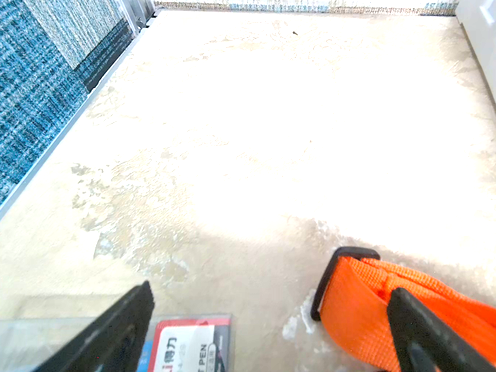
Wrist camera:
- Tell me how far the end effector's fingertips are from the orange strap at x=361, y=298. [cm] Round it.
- Close to 4 cm.
